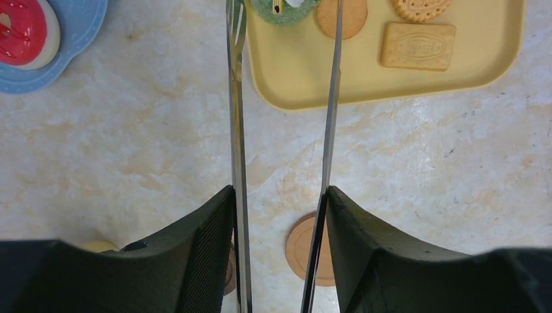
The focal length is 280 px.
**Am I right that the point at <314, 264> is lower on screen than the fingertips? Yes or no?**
Yes.

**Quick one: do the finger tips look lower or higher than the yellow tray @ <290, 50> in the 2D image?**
Lower.

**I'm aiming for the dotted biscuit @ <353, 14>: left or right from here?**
Right.

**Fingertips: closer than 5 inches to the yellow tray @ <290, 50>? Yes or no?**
No.

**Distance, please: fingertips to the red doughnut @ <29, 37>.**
Approx. 9.8 inches.

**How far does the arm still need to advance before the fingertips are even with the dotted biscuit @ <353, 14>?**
Approx. 6.2 inches.

